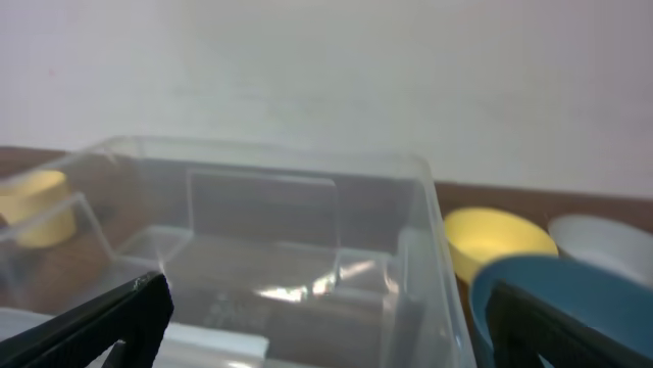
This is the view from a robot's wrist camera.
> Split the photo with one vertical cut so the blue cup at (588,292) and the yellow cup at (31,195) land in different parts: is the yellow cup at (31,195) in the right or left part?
left
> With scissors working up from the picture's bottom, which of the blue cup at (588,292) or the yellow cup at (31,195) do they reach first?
the blue cup
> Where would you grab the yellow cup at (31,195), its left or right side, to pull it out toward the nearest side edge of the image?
left
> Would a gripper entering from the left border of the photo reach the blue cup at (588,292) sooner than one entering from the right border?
no
